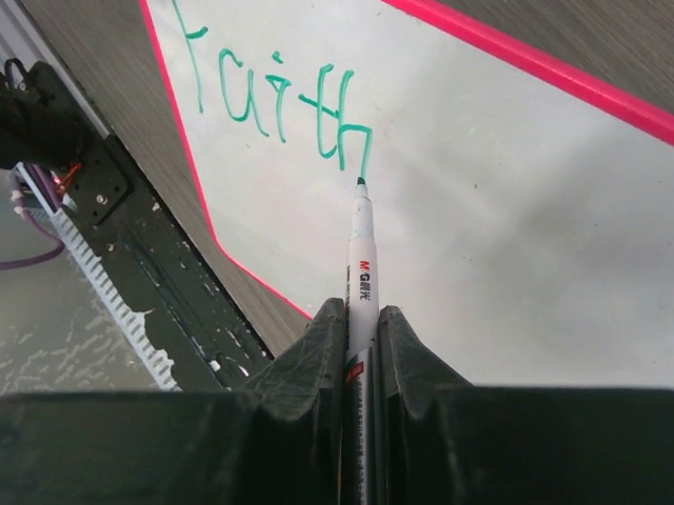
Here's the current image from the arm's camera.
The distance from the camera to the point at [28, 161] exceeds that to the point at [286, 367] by forty centimetres.
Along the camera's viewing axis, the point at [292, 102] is twenty-three centimetres out.
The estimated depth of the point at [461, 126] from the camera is eighteen centimetres.
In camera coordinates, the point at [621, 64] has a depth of thirty-three centimetres.
